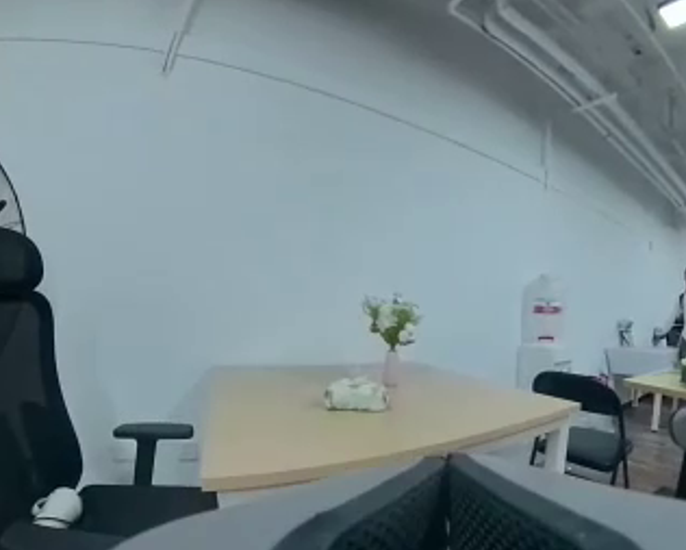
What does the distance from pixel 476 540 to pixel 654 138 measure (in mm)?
4761

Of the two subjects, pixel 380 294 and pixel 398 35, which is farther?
pixel 398 35

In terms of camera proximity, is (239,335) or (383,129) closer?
(239,335)

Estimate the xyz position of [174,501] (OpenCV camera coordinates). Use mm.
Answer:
(-507, 598, 801)

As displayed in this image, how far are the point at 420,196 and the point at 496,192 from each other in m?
0.646

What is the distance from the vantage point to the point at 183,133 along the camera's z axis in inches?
56.34

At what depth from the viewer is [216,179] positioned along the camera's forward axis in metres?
1.467

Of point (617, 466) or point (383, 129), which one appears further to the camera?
point (383, 129)

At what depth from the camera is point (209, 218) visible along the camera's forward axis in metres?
1.446

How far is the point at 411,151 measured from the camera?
1.824 meters

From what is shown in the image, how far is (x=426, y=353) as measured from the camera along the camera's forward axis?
1.745 metres

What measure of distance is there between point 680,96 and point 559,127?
203.0 cm

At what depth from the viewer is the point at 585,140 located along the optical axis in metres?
2.568

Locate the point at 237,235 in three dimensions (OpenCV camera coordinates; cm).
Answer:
(-46.0, -17.0, 148.0)

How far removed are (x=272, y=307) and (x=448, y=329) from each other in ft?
3.206

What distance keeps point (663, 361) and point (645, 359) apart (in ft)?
0.540

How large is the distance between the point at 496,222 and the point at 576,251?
3.428 feet

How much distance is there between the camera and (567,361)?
1.768m

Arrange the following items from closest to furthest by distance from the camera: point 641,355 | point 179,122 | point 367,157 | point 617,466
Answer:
point 617,466 < point 179,122 < point 367,157 < point 641,355

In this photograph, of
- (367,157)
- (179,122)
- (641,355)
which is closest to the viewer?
(179,122)

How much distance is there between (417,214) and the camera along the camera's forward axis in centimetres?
180.0

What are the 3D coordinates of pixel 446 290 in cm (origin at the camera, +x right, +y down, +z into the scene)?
(58.8, 8.4, 182.3)

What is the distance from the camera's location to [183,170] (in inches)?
56.08
